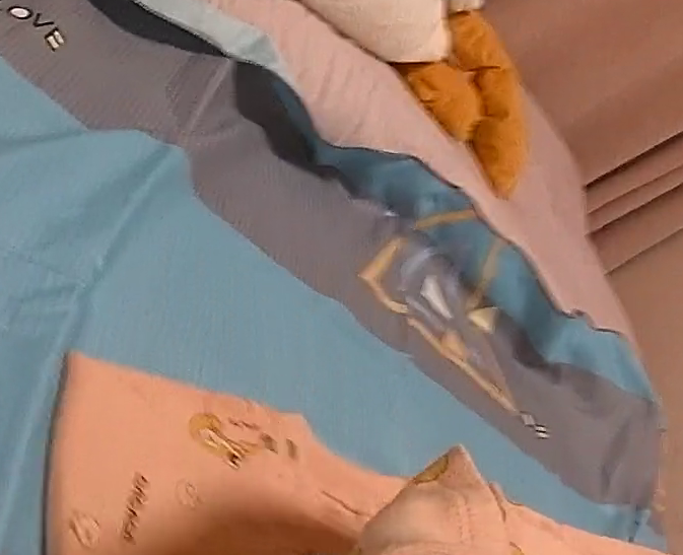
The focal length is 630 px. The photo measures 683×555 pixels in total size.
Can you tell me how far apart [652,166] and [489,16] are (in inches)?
22.91

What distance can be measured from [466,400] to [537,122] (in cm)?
85.6

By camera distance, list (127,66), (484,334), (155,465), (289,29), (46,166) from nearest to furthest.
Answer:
(155,465), (46,166), (127,66), (289,29), (484,334)

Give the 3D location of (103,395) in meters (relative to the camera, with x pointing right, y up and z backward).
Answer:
(-0.099, -0.045, -0.240)

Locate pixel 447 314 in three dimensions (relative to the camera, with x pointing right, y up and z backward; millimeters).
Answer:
(101, -34, -591)

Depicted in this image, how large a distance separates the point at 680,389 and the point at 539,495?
1044 millimetres

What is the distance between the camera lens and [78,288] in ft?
0.87

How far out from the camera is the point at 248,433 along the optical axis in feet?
0.98

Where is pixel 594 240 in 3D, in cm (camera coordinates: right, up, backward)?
(69.2, 12.4, -162.9)

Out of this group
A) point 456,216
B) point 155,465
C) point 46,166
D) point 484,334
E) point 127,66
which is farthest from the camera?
point 484,334

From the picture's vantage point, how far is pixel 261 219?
1.387ft

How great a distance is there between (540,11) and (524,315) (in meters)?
0.87

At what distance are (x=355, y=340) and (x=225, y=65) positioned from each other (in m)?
0.22

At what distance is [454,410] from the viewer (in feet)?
1.64

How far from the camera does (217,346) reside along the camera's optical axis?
321mm

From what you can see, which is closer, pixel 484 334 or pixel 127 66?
pixel 127 66

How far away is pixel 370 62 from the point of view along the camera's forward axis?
56.3 cm

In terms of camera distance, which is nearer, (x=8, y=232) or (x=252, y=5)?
(x=8, y=232)

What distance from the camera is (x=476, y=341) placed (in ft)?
2.04

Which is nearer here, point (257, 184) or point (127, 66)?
point (127, 66)

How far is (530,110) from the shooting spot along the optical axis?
3.936 feet

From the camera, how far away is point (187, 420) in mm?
273

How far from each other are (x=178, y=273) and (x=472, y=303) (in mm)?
380
